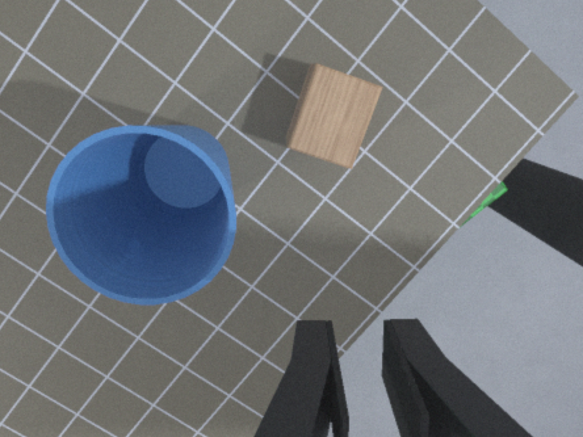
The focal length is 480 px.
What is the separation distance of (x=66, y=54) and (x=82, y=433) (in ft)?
0.90

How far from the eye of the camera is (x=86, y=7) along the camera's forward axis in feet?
0.92

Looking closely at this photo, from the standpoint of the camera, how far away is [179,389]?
0.36 metres

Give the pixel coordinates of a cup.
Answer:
[143,211]

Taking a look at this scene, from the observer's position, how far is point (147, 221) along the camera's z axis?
28.4cm

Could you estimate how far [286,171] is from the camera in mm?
316

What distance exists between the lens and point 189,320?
345mm

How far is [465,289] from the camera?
3.452 feet

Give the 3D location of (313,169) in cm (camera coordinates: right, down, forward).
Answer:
(1.5, -3.2, 31.6)

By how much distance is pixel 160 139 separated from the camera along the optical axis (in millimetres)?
302

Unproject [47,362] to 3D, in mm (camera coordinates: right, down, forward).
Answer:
(-175, 104, 351)

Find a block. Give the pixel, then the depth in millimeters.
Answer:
(332,116), 265 millimeters

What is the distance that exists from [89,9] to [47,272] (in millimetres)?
174

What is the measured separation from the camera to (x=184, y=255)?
254 millimetres
